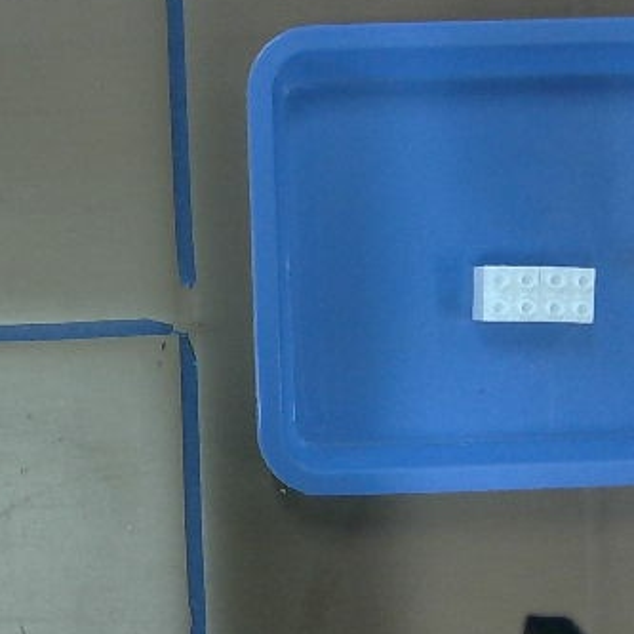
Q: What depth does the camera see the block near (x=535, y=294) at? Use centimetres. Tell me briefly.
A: The block near (x=535, y=294) sits 51.2 cm from the camera.
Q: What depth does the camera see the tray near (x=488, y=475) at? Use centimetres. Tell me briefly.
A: The tray near (x=488, y=475) sits 50.3 cm from the camera.
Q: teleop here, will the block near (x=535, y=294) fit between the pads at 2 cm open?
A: No
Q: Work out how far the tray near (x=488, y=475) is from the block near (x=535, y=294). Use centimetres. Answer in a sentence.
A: The distance separating the tray near (x=488, y=475) and the block near (x=535, y=294) is roughly 10.8 cm.
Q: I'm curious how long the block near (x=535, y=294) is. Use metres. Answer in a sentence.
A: In the real world, the longest dimension of the block near (x=535, y=294) is about 0.068 m.
